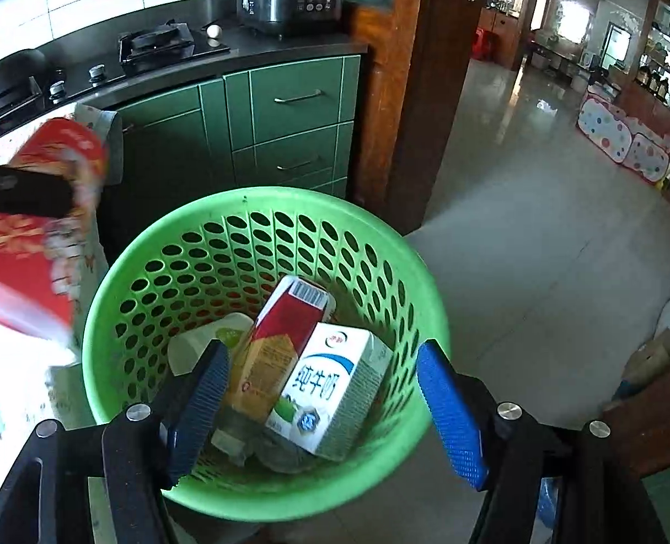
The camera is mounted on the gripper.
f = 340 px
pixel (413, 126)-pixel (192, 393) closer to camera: pixel (192, 393)
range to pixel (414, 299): 26cm
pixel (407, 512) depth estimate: 74cm
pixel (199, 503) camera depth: 15cm
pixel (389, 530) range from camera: 71cm
